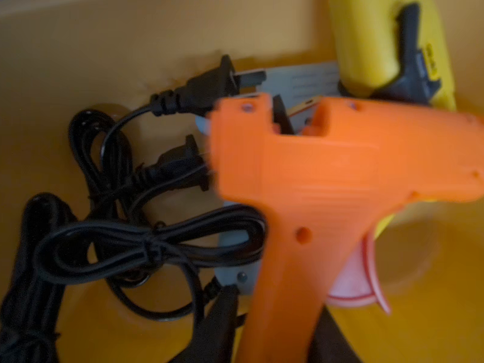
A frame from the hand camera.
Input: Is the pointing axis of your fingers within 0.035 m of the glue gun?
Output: No.
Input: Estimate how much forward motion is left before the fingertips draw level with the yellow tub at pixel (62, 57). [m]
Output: 0.060 m.
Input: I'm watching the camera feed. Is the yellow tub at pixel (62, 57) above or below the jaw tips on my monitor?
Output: Above.
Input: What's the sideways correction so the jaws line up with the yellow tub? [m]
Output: 0.107 m left.
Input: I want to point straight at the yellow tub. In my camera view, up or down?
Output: Up.
